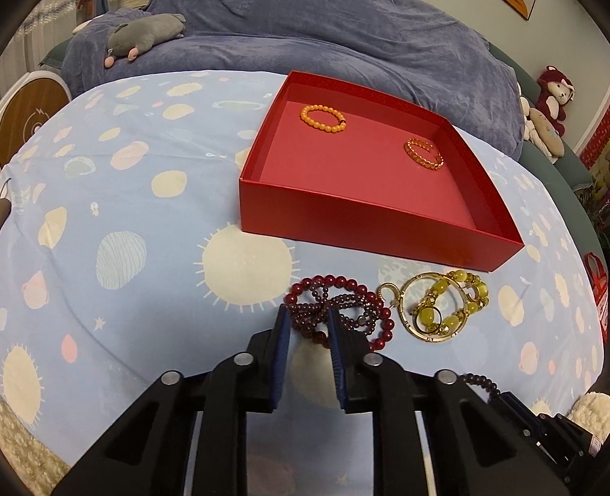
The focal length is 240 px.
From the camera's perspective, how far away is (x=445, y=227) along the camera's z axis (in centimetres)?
14.6

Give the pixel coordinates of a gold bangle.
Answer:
(442, 307)

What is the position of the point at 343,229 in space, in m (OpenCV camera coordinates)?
(0.025, -0.012, 0.159)

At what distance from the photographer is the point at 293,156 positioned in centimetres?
22.7

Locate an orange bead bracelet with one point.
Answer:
[322,117]

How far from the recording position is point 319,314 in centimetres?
14.3

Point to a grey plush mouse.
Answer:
(145,31)

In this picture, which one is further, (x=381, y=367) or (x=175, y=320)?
(x=175, y=320)

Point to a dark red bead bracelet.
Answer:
(347,305)

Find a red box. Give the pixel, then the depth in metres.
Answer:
(347, 226), 0.155 metres

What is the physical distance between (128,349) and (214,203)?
4.86 inches

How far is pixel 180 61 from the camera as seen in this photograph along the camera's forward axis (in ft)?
1.98

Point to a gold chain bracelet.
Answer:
[424,153]

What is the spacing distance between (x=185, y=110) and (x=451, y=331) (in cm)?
37.7

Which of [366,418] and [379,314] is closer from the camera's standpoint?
[366,418]

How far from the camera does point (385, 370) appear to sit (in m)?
0.07

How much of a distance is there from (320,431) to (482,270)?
0.661ft

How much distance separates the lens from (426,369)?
0.445ft

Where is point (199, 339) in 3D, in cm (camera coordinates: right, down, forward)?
(-6.1, 5.2, 12.4)

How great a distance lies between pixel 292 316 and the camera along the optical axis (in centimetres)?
14.0

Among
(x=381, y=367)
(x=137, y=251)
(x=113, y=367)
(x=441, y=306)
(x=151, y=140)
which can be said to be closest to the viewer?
(x=381, y=367)

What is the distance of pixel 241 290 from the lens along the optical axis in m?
0.15

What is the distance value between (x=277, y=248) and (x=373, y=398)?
0.12 m
